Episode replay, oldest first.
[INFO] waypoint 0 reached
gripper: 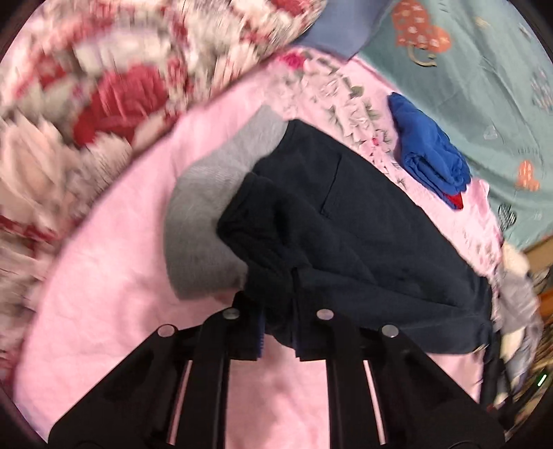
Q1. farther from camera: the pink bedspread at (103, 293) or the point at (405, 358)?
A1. the pink bedspread at (103, 293)

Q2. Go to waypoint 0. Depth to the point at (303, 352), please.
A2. approx. 2.7 in

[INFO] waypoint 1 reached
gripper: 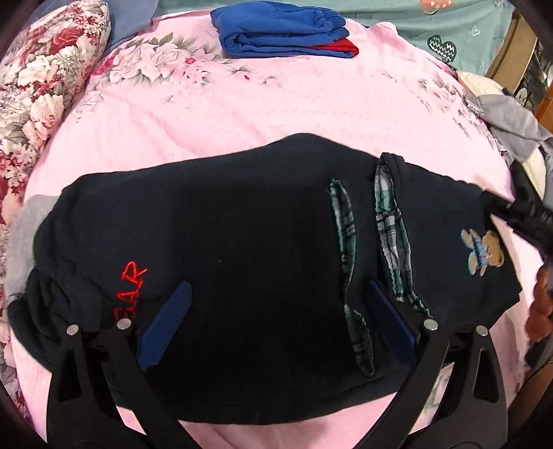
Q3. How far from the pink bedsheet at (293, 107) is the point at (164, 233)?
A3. approx. 6.7 in

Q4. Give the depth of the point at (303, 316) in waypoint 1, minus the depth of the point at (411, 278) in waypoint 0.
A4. -3.5 in

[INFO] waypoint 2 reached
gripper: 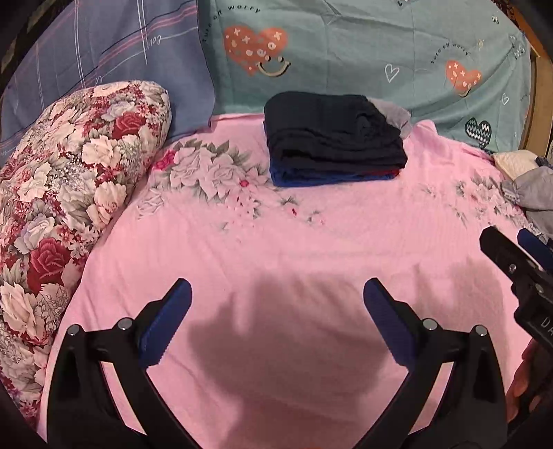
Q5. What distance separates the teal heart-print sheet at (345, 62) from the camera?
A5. approx. 14.8 in

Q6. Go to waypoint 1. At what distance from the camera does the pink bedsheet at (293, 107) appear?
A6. approx. 7.6 in

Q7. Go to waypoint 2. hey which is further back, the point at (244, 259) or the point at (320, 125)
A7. the point at (320, 125)

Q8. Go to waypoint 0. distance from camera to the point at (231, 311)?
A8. approx. 3.2 in

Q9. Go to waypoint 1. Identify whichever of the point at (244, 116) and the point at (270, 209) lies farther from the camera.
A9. the point at (244, 116)

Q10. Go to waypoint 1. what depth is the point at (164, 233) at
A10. approx. 4.2 in

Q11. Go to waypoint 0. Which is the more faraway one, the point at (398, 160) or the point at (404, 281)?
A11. the point at (398, 160)

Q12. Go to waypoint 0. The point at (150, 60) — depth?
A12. approx. 3.9 in

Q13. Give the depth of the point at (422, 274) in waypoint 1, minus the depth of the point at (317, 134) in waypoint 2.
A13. -6.0 in

